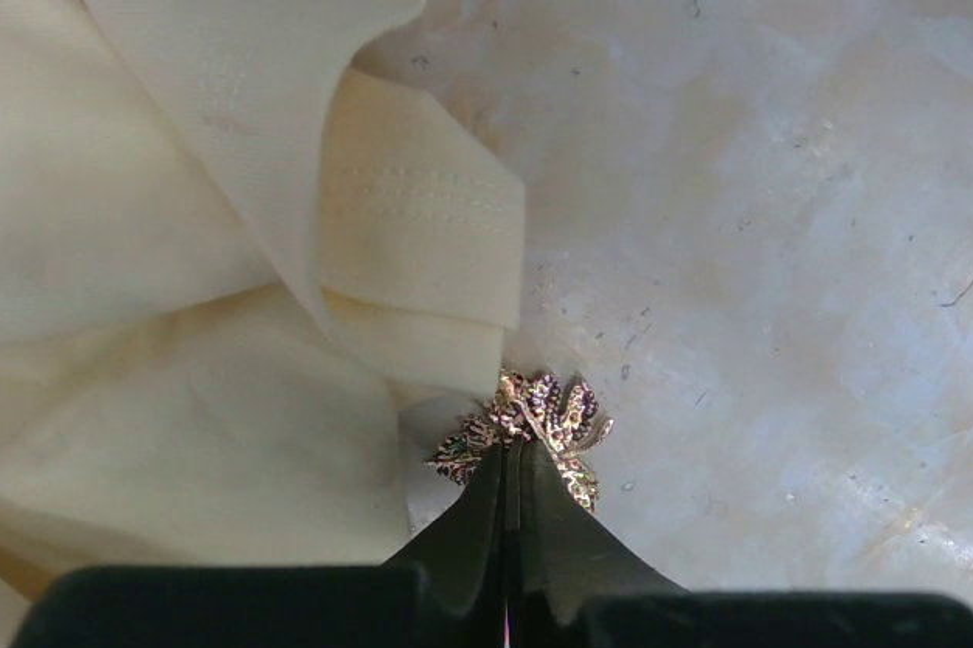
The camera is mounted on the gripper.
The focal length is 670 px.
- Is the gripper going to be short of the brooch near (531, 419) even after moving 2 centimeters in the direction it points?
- Nope
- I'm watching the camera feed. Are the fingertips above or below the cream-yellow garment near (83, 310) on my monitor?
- Below
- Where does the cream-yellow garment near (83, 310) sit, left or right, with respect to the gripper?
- Left
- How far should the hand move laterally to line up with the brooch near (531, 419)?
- Right 0.3 centimeters
